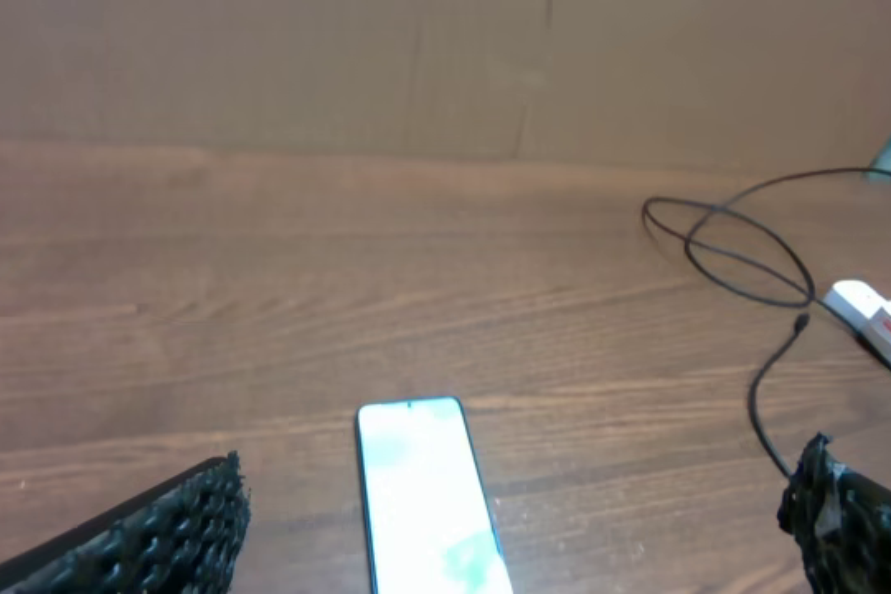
> Shift the hand to face the phone at (436, 553): how much over and up or down? In millimeters, please.
37 millimeters left, 198 millimeters down.
> Project the fingertip-to-phone at (436, 553) vector onto the approach axis: how long is it? In millimeters, please.
142 millimeters.
